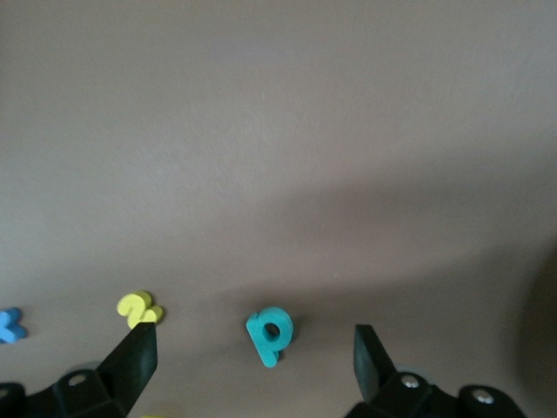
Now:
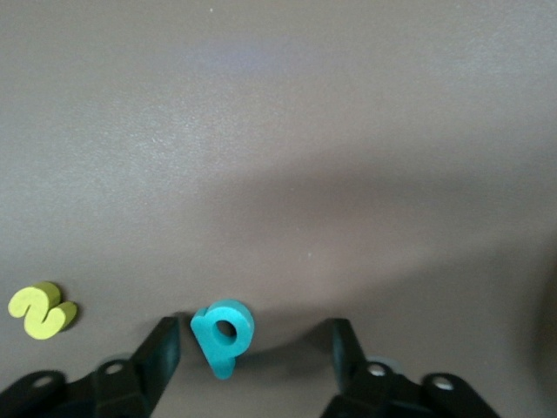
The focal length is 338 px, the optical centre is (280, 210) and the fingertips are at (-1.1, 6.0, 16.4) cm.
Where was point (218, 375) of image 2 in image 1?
[266, 364]
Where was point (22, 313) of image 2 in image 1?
[126, 312]
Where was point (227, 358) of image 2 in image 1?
[272, 352]
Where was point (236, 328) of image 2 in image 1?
[279, 329]
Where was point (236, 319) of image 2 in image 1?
[280, 322]
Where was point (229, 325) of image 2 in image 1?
[275, 326]
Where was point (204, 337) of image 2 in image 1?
[255, 335]
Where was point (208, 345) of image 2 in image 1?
[259, 341]
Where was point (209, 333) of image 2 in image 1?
[259, 333]
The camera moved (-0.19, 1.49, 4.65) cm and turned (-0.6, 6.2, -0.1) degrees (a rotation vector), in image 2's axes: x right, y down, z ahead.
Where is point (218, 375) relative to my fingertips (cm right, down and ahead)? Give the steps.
Same point in image 1: (266, 364)
Lens distortion: small
Without the rotation = (266, 364) rotated by (0.6, -6.2, 0.1) degrees = (229, 361)
Disparity in y = 361 − 375 = -14 px
Pixels from centre = 361 − 210 = 151 px
Depth = (focal length × move down − pixels from centre × move ahead) / disparity = (338 × 1.49 − 151 × 4.65) / (-14) = (503.62 − 702.15) / (-14) = -198.53 / (-14) = 14.2 cm
Right of the camera = (x − centre x) × depth / focal length = (218 − 280) × 14.2 / 338 = -2.6 cm
Down from the camera = (y − centre y) × depth / focal length = (375 − 210) × 14.2 / 338 = 6.9 cm
Offset = (right, down, depth) − fingertips = (-2.6, 6.9, 14.2) − (-1.1, 6.0, 16.4) = (-1.5, 0.9, -2.2) cm
Between the fingers? yes
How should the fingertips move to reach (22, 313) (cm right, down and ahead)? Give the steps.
Same point in image 1: (126, 312)
Lens distortion: small
Without the rotation = (126, 312) rotated by (0.6, -6.2, 0.1) degrees = (80, 314)
Disparity in x = 80 − 22 = 58 px
Pixels from centre = 80 − 280 = -200 px
Depth = (focal length × move right − pixels from centre × move ahead) / disparity = (338 × (-0.19) − (-200) × 4.65) / 58 = (-64.22 − (-930)) / 58 = 865.78 / 58 = 14.9 cm
Right of the camera = (x − centre x) × depth / focal length = (22 − 280) × 14.9 / 338 = -11.4 cm
Down from the camera = (y − centre y) × depth / focal length = (313 − 210) × 14.9 / 338 = 4.5 cm
Offset = (right, down, depth) − fingertips = (-11.4, 4.5, 14.9) − (-1.1, 6.0, 16.4) = (-10.3, -1.5, -1.5) cm
Between the fingers? no
